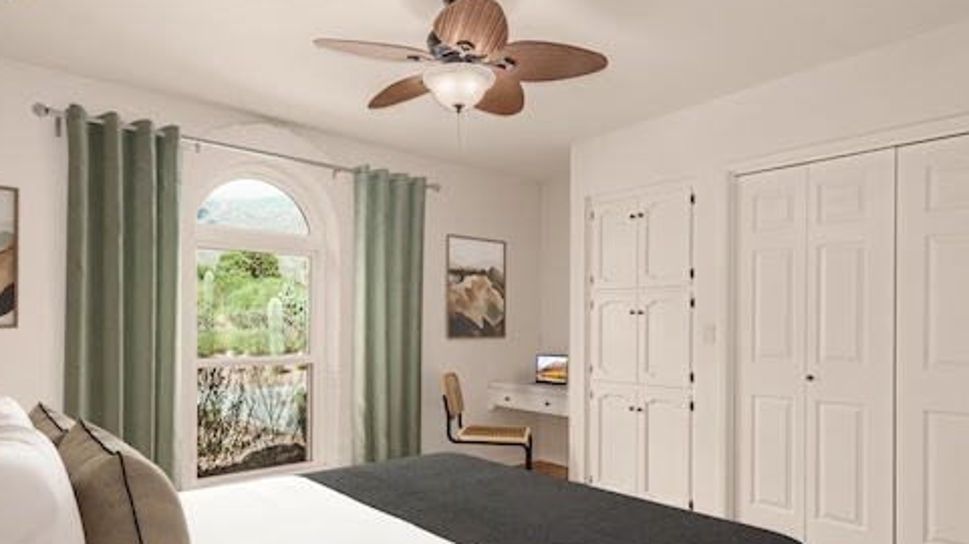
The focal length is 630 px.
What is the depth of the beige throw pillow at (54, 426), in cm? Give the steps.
Edges: (31, 409), (66, 434)
True size ≈ 10.7 cm
Size in the image = √((66 - 31)² + (434 - 409)²) = 43 px
Depth = focal length · true size / size in the image = 630 · 10.7 / 43 = 156.8 cm
